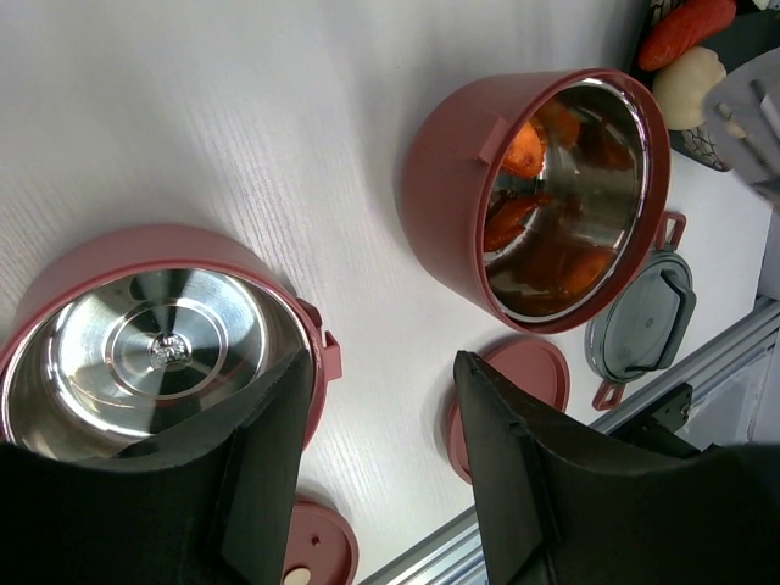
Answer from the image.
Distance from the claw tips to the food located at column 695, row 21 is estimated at 14.0 inches.
